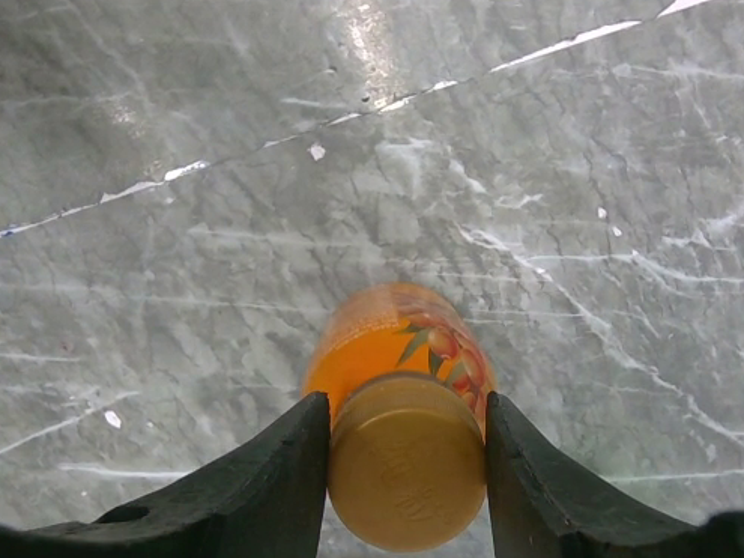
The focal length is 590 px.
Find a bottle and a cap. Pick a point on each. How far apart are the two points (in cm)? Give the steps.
Bottle: pixel (405, 375), depth ~ 15.1 cm
Cap: pixel (408, 474), depth ~ 13.9 cm
Gap in the image plane ~ 2.3 cm
Depth gap = 15.1 - 13.9 = 1.2 cm
Straight-line distance = sqrt(gap in the image plane**2 + depth gap**2) = sqrt(2.3**2 + 1.2**2) = 2.6 cm
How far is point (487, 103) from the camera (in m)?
0.24
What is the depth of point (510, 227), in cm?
25.0
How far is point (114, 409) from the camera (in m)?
0.25
